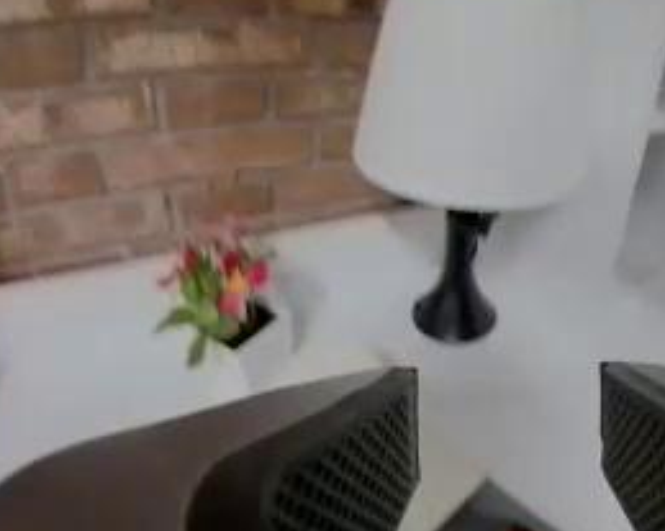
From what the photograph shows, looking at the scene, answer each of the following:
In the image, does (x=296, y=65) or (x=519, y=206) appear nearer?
(x=519, y=206)

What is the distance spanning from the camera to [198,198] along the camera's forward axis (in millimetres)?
489

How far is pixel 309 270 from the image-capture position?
466mm

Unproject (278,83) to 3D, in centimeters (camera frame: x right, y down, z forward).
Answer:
(-7.3, -20.4, 44.2)

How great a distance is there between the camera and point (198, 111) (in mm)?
435

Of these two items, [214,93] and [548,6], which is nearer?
[548,6]

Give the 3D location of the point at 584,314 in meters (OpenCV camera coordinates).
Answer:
(0.274, 0.069, 0.384)

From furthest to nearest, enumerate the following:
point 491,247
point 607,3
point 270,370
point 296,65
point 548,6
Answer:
point 491,247, point 296,65, point 270,370, point 607,3, point 548,6

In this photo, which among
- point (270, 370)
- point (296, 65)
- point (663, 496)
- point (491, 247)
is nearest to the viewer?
point (663, 496)

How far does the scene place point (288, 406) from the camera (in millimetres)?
99

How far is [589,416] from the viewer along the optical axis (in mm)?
306

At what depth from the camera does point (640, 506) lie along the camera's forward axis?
80mm

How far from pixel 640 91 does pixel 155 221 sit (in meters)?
0.539

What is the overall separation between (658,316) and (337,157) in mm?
471

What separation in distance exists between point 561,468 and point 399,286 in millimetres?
273

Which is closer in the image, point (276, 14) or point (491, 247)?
point (276, 14)

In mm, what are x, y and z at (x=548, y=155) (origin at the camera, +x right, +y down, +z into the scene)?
(142, -73, 227)

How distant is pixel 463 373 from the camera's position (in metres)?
0.376

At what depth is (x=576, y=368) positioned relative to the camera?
1.149ft

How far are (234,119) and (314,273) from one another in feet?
0.644

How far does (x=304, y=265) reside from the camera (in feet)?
1.516

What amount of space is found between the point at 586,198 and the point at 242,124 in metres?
0.395

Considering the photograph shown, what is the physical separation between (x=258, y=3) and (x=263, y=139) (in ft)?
0.510
